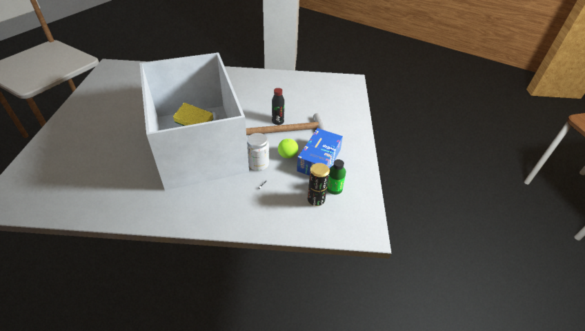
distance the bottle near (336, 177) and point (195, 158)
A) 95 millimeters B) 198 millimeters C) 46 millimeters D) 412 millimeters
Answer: D
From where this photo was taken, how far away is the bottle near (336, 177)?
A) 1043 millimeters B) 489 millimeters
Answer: A
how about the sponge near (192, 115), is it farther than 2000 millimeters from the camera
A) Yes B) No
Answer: B
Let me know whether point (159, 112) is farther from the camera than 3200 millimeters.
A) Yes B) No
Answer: B
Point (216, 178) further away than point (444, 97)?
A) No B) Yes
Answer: A
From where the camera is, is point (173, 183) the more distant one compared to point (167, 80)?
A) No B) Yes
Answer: A
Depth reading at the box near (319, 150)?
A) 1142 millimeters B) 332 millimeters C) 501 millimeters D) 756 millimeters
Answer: A
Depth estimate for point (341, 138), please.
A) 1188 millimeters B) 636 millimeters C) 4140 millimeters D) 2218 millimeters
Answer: A
